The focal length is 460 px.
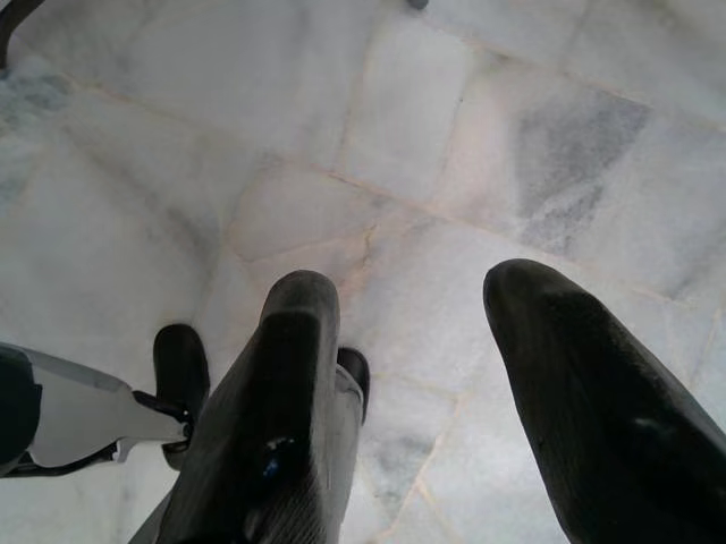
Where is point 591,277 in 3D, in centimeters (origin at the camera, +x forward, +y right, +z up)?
(63.6, 31.8, -1.2)

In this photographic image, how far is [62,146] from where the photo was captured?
26.39 inches

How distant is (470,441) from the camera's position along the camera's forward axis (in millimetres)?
627

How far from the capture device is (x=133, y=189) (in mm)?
662

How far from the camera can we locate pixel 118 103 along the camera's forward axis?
0.670 metres

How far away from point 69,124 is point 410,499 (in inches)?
28.76

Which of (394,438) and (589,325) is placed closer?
(589,325)

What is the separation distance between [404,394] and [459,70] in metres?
0.468

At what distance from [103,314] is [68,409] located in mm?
342

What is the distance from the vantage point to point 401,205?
64.7cm

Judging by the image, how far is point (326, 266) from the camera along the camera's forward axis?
2.118ft

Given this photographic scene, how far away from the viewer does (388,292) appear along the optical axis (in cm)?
64.1

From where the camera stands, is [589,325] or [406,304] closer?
[589,325]

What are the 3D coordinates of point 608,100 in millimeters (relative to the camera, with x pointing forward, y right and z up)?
(644, 347, 238)

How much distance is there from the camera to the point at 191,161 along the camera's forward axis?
66.1 centimetres

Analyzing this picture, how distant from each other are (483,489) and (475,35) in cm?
64.0

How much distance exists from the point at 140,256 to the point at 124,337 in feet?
0.385

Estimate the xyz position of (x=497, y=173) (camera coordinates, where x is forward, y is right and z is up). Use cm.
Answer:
(64.6, 19.0, 13.3)

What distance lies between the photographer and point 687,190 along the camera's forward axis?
2.082ft

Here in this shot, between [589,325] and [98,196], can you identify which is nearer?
[589,325]

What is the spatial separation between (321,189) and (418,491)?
44.2 centimetres
